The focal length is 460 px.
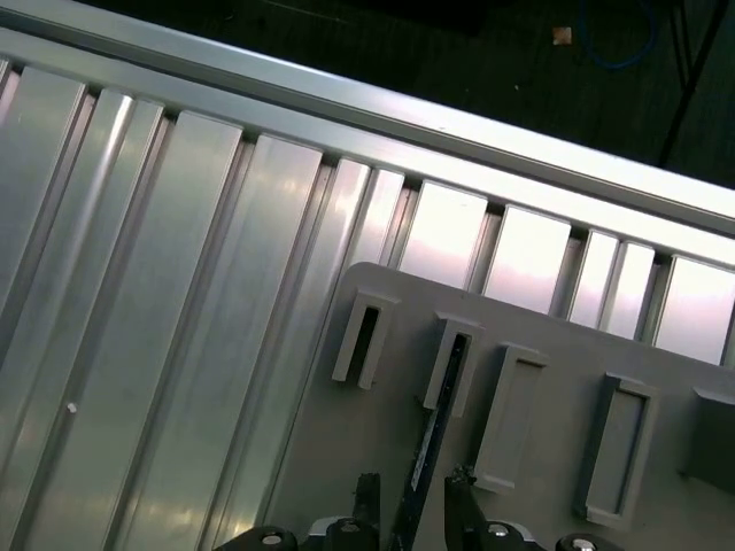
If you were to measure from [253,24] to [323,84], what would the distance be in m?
0.993

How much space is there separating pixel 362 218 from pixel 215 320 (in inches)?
3.12

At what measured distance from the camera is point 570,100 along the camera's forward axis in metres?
1.038

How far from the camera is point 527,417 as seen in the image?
0.617ft

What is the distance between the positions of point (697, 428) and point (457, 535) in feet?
0.398

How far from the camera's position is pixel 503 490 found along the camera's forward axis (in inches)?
7.22

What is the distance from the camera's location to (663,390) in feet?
0.639

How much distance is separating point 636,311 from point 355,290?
0.129 meters

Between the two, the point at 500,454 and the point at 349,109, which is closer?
the point at 500,454

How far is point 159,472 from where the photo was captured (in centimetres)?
19.7

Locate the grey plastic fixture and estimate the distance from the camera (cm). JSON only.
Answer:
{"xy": [332, 458], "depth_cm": 19.2}

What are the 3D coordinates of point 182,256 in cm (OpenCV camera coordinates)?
(-8.1, -1.1, 20.1)

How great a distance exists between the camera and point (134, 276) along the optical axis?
200 mm

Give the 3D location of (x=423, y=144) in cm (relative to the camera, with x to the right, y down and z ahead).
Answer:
(2.6, -6.3, 20.7)

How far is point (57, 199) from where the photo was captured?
20.1cm

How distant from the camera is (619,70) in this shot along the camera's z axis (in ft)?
3.442
